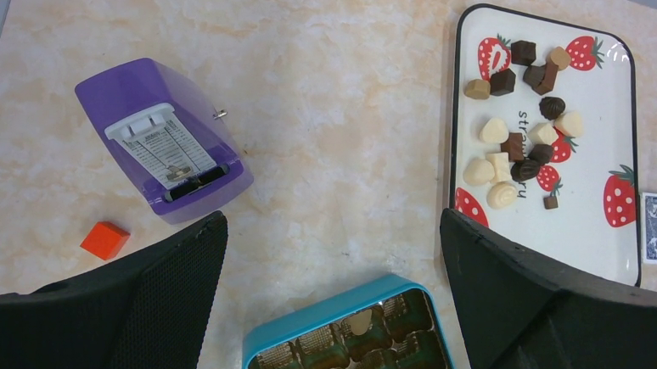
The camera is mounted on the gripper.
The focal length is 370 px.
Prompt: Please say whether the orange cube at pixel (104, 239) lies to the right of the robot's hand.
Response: nope

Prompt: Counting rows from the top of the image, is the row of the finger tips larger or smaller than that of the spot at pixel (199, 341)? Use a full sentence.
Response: The row number is smaller for the finger tips.

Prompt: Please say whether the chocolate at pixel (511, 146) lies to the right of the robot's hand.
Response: yep

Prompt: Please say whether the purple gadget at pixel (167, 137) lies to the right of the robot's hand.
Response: nope

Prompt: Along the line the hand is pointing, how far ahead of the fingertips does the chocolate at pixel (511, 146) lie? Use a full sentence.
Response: Along where the gripper points, the separation between its tips and the chocolate at pixel (511, 146) is 22.0cm.

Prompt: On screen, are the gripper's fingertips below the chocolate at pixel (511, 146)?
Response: Yep.

